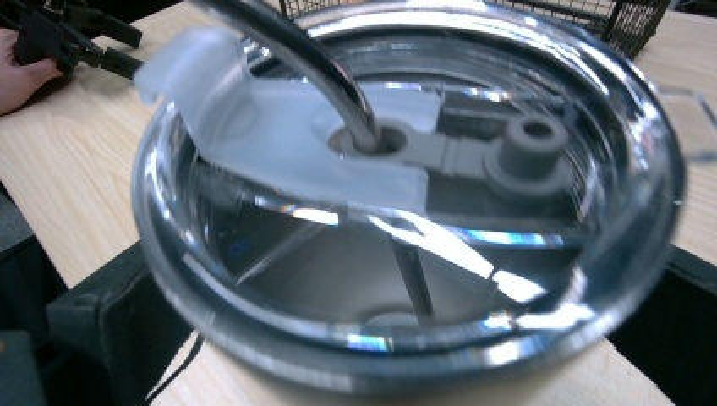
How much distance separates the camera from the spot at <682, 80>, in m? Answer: 0.334 m.
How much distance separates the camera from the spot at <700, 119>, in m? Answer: 0.299 m.
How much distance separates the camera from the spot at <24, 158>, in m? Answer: 0.339 m.
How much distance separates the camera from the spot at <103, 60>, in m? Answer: 0.381 m.
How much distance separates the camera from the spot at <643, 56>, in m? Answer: 0.365 m.
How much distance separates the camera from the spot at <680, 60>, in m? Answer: 0.354 m.
